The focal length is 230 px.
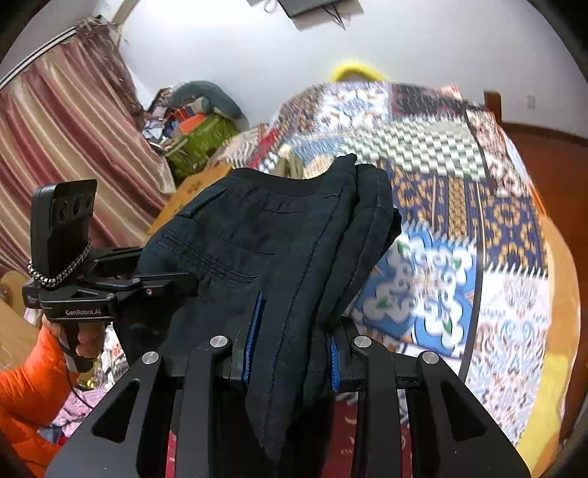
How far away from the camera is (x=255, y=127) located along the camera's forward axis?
100.9 cm

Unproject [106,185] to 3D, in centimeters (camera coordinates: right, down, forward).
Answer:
(-134.9, -43.9, 125.9)

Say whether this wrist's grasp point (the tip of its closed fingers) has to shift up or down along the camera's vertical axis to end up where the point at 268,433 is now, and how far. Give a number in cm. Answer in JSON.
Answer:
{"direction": "down", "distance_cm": 3.0}

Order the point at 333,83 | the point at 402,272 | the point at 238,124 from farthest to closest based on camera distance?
1. the point at 238,124
2. the point at 333,83
3. the point at 402,272

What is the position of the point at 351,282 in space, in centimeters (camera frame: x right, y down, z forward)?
(2.8, 1.7, 9.6)

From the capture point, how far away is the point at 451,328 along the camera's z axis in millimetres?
167

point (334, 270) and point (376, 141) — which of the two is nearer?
point (334, 270)

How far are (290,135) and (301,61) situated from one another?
1.014 metres

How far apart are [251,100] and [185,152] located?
62.8 centimetres

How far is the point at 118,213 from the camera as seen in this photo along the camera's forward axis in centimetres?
134.2

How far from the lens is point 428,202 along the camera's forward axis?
0.871 ft

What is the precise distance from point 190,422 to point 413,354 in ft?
0.648

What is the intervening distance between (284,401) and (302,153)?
0.446 meters

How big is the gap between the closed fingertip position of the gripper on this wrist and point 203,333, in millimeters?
64

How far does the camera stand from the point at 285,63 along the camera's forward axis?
3.717ft

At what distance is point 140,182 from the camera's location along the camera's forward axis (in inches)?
58.38

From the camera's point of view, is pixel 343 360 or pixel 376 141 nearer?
pixel 343 360

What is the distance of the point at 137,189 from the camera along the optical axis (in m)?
1.470

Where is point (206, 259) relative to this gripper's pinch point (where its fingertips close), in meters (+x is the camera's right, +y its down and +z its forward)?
(-0.068, -0.024, 0.052)

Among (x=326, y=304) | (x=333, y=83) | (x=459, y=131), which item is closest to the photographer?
(x=326, y=304)

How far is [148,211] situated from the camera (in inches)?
60.86

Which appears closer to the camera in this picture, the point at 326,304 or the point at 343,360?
the point at 343,360

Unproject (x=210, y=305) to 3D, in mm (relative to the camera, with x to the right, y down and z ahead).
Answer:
(-57, 45, 157)

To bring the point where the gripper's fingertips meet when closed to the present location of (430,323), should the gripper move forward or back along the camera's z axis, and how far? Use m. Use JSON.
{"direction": "forward", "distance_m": 0.049}

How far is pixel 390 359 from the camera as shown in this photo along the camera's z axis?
6.4cm

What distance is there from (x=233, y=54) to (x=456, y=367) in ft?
5.960

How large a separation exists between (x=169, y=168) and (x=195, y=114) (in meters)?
0.510
